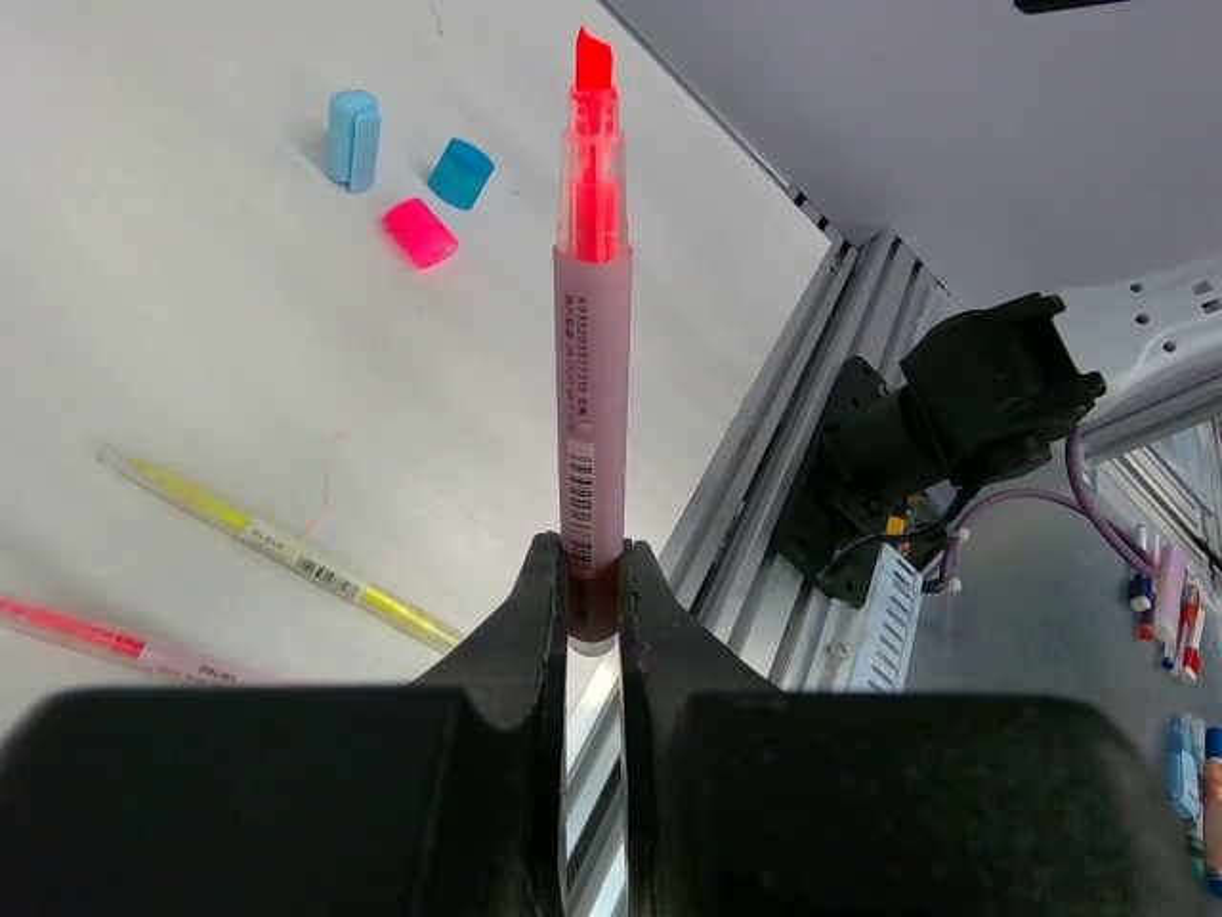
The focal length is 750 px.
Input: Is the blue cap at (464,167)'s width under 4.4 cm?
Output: yes
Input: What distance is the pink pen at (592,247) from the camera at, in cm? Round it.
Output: 10 cm or so.
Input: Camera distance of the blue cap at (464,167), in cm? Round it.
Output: Estimated at 38 cm.
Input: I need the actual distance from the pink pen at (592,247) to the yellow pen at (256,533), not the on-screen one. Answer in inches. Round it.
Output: The distance is about 9 in.
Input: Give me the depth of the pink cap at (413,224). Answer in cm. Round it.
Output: Somewhere near 37 cm.
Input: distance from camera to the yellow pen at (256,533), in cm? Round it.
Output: I'd say 27 cm.
